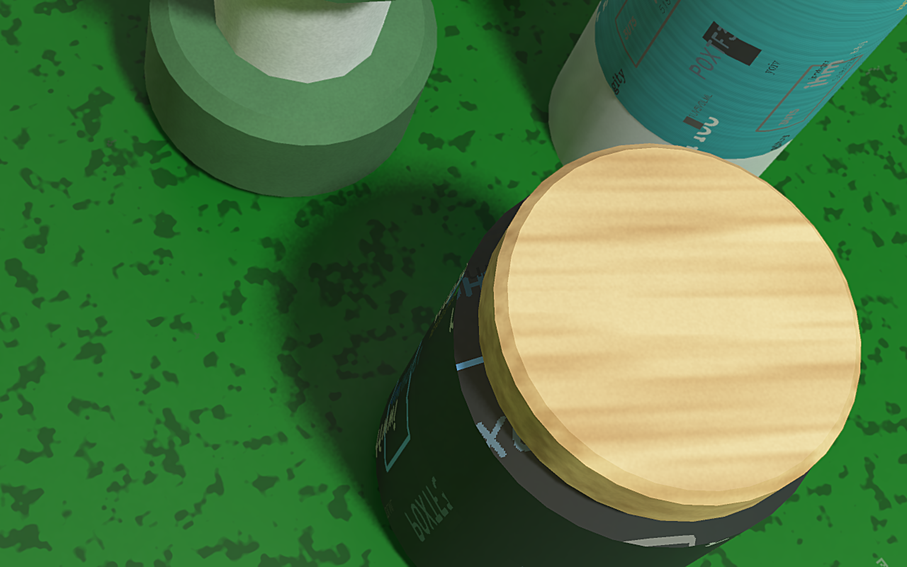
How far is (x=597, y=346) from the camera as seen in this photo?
0.260m

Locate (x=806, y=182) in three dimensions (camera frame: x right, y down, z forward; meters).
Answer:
(0.098, -0.028, 0.413)

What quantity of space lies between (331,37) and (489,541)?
0.385 feet

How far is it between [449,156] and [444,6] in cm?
4.7

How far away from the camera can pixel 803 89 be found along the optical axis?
0.333 metres

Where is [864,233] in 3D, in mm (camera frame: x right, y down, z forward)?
(114, -14, 411)

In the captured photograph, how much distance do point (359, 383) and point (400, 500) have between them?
4.0 cm

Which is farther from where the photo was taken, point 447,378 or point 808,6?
point 808,6

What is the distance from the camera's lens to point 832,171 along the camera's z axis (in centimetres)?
41.7

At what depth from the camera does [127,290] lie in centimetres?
35.4

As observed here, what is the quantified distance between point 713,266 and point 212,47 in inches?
5.40

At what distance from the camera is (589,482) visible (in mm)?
258

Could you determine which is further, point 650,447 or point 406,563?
point 406,563

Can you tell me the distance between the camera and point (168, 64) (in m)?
0.345

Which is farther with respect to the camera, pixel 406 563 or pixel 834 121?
pixel 834 121

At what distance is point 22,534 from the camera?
0.326 m

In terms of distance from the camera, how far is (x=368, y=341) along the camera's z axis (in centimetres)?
36.4
